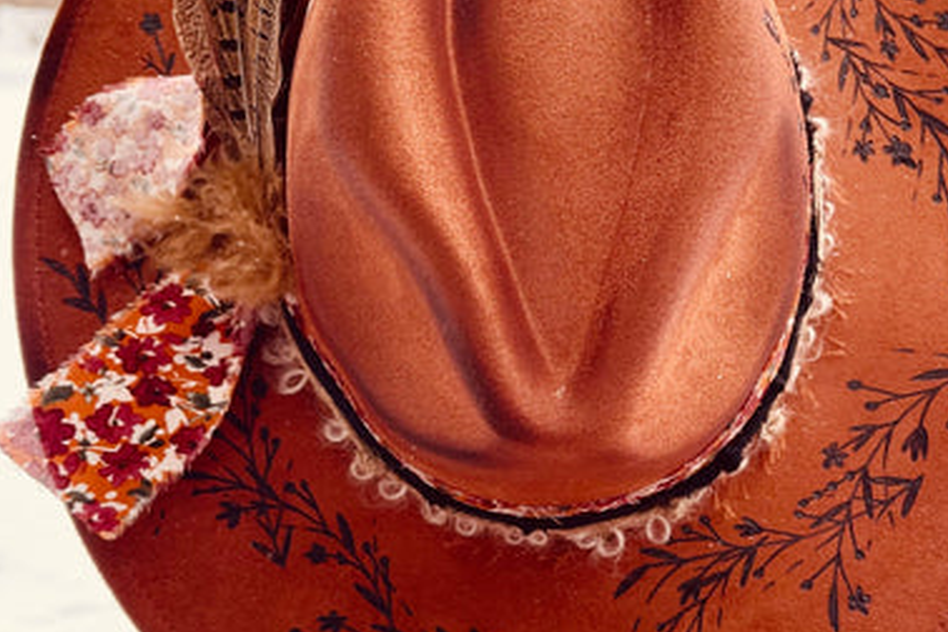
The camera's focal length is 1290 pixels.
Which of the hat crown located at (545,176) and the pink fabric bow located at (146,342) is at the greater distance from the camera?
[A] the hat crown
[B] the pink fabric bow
B
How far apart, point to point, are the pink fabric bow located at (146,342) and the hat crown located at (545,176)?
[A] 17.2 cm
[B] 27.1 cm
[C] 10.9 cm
A
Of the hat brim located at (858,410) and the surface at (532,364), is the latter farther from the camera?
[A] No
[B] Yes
A
